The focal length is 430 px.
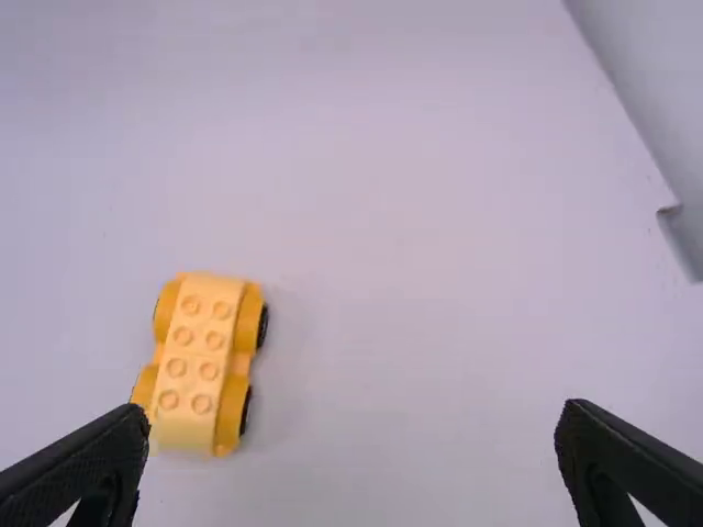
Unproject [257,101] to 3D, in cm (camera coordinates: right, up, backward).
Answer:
(-7.2, 12.6, -32.5)

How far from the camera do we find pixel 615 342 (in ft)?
1.00

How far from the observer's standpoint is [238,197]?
29.5cm

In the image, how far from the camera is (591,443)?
8.2 cm

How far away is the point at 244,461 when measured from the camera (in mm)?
238

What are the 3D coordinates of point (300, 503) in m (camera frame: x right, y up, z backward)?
(-0.029, -0.129, -0.236)

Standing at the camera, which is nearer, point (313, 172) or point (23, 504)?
point (23, 504)

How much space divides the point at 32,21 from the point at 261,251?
250 mm

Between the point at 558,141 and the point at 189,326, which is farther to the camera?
the point at 558,141

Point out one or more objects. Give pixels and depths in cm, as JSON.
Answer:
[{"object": "car", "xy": [201, 366], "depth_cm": 21.4}]

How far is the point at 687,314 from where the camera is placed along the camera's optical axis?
32.4 centimetres

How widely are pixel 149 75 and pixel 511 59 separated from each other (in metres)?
0.31

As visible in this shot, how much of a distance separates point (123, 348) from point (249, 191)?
12.7 centimetres

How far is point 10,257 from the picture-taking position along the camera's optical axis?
0.26 meters

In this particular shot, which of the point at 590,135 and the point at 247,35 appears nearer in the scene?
the point at 247,35

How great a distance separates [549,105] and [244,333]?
1.073ft

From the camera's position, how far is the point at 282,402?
0.25 metres

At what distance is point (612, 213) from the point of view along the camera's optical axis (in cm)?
34.6
